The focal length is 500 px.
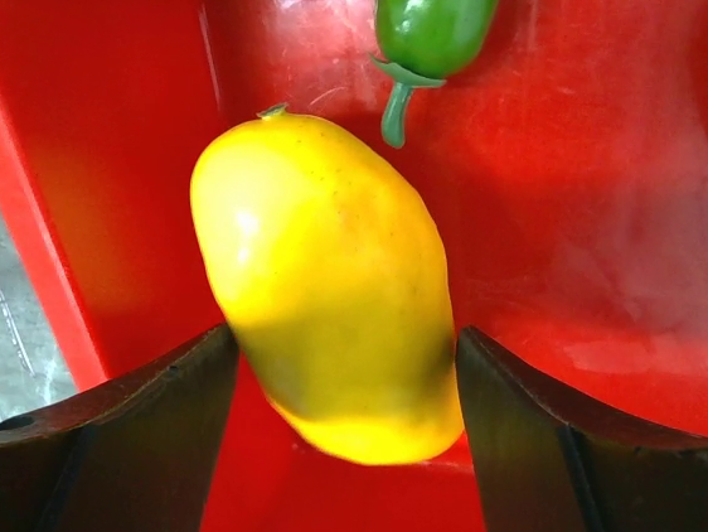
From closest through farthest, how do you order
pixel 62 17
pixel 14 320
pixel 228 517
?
1. pixel 62 17
2. pixel 228 517
3. pixel 14 320

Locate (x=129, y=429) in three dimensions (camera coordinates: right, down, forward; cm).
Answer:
(-3.7, 2.7, 8.1)

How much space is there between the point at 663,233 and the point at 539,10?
2.95 inches

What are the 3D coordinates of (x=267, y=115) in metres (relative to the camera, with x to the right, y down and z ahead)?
(-0.021, -0.037, 0.123)

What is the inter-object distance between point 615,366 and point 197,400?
140 mm

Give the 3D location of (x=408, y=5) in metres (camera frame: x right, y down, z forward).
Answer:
(0.013, -0.059, 0.113)

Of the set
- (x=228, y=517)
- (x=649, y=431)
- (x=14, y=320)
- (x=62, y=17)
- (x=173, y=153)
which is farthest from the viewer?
(x=14, y=320)

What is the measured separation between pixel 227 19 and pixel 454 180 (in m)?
0.09

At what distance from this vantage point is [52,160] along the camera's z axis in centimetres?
11.0

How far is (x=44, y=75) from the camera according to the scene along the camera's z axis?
10.7 centimetres

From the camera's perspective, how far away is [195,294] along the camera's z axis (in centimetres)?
15.6

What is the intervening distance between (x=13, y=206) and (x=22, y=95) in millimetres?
24

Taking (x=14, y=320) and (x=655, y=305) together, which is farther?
(x=14, y=320)

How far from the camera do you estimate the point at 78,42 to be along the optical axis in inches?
4.50

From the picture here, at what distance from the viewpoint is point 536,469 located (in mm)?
78

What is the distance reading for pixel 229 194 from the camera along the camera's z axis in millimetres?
115

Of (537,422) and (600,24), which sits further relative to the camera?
(600,24)

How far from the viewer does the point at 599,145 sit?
0.465 ft

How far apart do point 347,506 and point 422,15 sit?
0.586ft

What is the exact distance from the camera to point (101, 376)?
126 millimetres

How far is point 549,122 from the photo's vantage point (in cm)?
14.3

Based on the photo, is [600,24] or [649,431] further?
[600,24]

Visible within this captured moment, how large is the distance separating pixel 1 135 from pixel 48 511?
7.9 centimetres
